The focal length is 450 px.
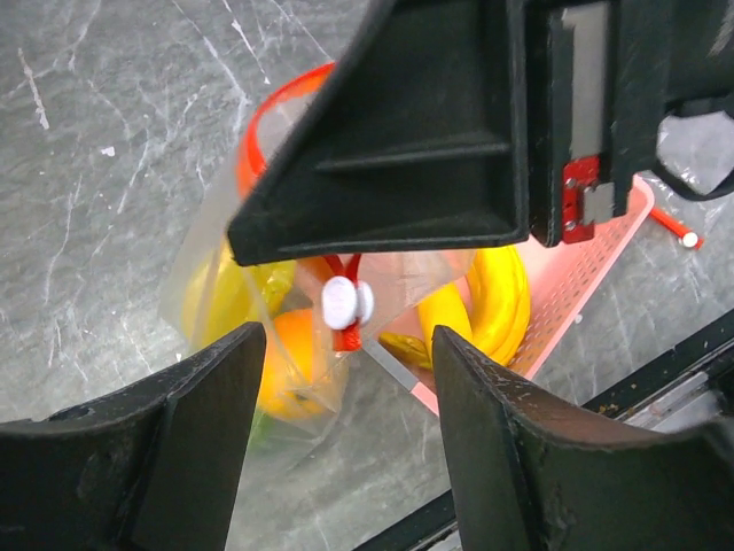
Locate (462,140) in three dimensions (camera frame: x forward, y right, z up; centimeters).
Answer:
(10.8, 2.3, 3.3)

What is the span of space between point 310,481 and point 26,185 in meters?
0.381

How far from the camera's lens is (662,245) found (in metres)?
0.498

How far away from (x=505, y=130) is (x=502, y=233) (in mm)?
24

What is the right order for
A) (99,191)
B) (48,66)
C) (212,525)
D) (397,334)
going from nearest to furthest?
(212,525) → (397,334) → (99,191) → (48,66)

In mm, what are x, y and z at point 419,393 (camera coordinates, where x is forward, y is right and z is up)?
(330, 39, -84)

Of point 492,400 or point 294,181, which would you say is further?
point 294,181

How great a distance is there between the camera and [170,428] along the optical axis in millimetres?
76

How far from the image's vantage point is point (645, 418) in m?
0.435

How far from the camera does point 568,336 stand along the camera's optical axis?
0.448 m

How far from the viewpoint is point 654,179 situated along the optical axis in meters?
0.519

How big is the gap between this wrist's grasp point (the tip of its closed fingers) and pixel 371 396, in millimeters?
271

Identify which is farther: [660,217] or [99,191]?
[660,217]

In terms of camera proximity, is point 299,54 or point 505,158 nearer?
point 505,158

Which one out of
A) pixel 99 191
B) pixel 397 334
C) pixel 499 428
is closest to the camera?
pixel 499 428

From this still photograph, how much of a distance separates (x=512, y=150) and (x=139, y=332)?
0.385 m

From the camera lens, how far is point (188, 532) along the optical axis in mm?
87

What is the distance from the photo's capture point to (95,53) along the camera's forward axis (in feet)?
1.559

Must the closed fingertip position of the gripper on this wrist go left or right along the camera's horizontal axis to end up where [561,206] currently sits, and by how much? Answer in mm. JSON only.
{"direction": "right", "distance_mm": 42}

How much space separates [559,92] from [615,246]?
36.0 centimetres

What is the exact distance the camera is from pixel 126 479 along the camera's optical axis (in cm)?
6.3

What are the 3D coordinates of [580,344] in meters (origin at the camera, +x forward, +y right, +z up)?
(0.447, 0.215, -0.067)

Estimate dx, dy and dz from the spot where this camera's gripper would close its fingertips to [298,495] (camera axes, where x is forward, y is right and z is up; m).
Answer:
(0.224, -0.057, -0.163)

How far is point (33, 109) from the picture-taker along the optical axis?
446 mm

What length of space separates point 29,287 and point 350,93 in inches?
16.37

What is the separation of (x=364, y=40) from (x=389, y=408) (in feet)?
1.150

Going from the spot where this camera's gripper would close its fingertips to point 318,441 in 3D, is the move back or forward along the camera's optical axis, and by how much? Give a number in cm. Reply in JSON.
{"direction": "forward", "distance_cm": 23.9}
